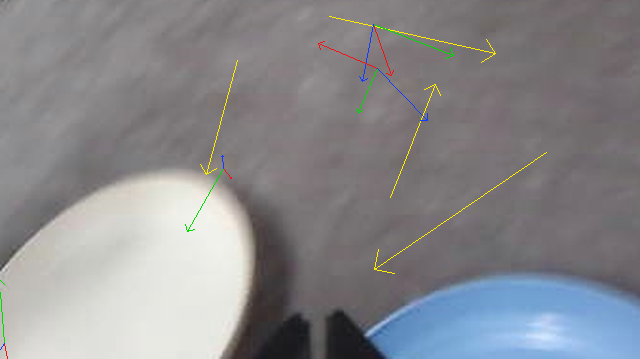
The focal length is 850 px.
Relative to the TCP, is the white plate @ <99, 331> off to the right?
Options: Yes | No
No
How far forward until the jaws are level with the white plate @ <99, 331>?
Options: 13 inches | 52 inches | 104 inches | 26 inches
13 inches
